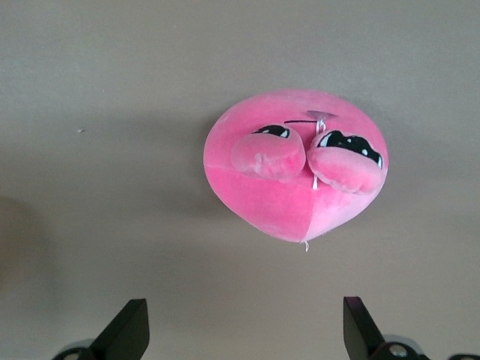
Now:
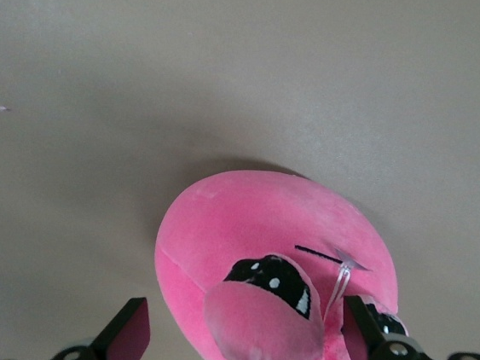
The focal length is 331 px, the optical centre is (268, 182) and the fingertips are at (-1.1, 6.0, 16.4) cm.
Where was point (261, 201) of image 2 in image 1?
[255, 106]
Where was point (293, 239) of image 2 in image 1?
[282, 118]
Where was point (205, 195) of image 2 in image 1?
[221, 121]
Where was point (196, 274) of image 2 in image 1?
[229, 163]
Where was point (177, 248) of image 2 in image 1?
[215, 158]
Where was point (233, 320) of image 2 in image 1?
[243, 149]
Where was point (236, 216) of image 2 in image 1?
[242, 120]
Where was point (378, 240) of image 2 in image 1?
[353, 108]
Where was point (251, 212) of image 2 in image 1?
[250, 114]
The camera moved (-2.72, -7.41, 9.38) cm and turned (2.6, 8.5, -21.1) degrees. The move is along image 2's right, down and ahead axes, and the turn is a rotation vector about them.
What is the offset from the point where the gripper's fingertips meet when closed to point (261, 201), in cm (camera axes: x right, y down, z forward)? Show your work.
In image 1: (255, 106)
Lens distortion: small
Without the rotation = (255, 106) rotated by (-2.6, -8.5, 21.1) degrees = (232, 112)
Parallax in y = 112 - 201 = -89 px
Pixels from centre = 112 - 182 = -70 px
Depth = (focal length · move down - pixels from centre · move ahead) / parallax = (331 · (-7.41) - (-70) · 9.38) / (-89) = (-2452.71 - (-656.6)) / (-89) = -1796.11 / (-89) = 20.2 cm
Right of the camera = (x - centre x) · depth / focal length = (261 - 268) · 20.2 / 331 = -0.4 cm
Down from the camera = (y - centre y) · depth / focal length = (201 - 182) · 20.2 / 331 = 1.2 cm
Offset = (right, down, depth) - fingertips = (-0.4, 1.2, 20.2) - (-1.1, 6.0, 16.4) = (0.7, -4.8, 3.8) cm
Is that point where the fingertips would close? no
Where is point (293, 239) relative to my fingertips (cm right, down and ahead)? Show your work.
In image 1: (282, 118)
Lens distortion: small
Without the rotation = (282, 118) rotated by (-2.6, -8.5, 21.1) degrees = (253, 133)
Parallax in y = 133 - 239 = -106 px
Pixels from centre = 133 - 182 = -49 px
Depth = (focal length · move down - pixels from centre · move ahead) / parallax = (331 · (-7.41) - (-49) · 9.38) / (-106) = (-2452.71 - (-459.62)) / (-106) = -1993.09 / (-106) = 18.8 cm
Right of the camera = (x - centre x) · depth / focal length = (293 - 268) · 18.8 / 331 = 1.4 cm
Down from the camera = (y - centre y) · depth / focal length = (239 - 182) · 18.8 / 331 = 3.2 cm
Offset = (right, down, depth) - fingertips = (1.4, 3.2, 18.8) - (-1.1, 6.0, 16.4) = (2.5, -2.8, 2.4) cm
Is that point where the fingertips would close? no
